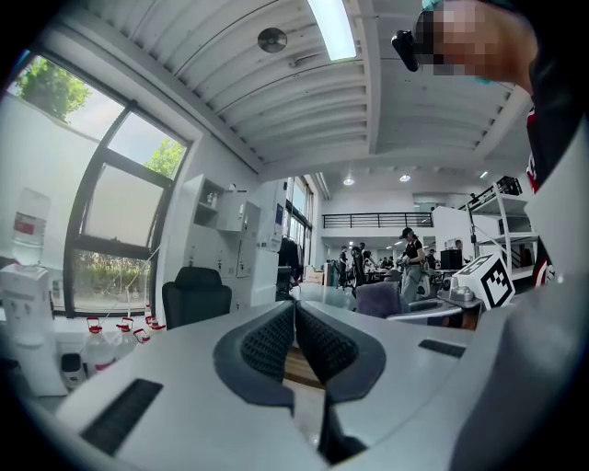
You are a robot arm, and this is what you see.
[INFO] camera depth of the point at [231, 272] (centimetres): 142.2
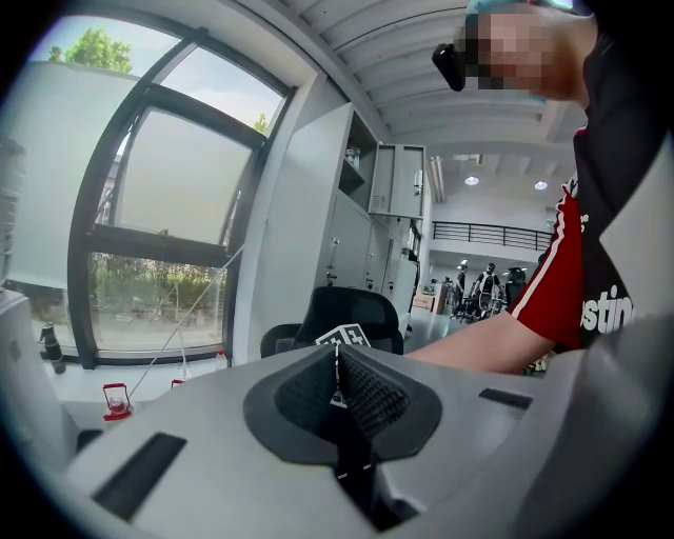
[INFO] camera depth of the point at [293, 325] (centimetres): 46.6
